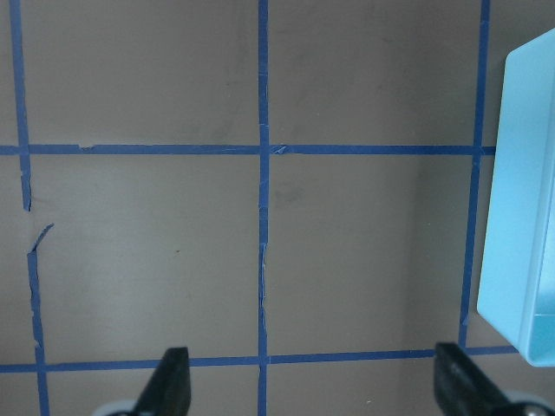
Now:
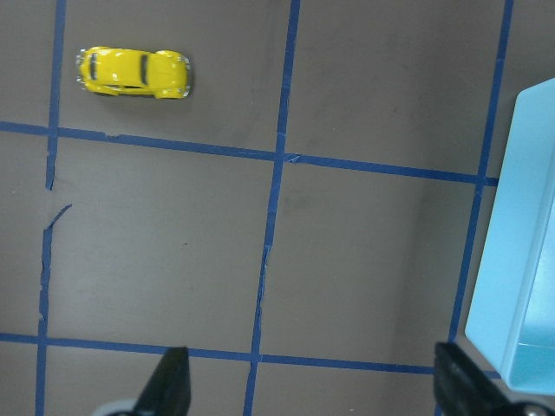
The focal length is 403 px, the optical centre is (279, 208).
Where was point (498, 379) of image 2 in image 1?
[515, 354]
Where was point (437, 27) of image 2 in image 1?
out of view
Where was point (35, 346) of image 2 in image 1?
[35, 374]
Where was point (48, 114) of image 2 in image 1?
[17, 132]
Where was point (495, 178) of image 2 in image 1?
[492, 146]
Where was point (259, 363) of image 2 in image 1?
[268, 365]
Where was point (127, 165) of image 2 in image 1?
[106, 176]
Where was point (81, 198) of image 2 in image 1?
[62, 215]
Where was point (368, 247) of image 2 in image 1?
[368, 233]
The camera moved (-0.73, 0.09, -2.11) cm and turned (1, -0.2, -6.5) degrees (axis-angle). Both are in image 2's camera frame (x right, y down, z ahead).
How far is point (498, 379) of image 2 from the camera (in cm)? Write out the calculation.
Same point in image 1: (515, 354)
Lens distortion: small
With the camera's turn undone = (515, 354) rotated by (-1, 0.2, 6.5) degrees = (500, 388)
Shift in y = 388 − 379 = 9 px, too small to triangulate
Depth by eye ≈ 50.7 cm
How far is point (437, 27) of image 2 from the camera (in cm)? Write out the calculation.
Same point in image 1: out of view, so can't triangulate
Depth by eye ≈ 44.3 cm
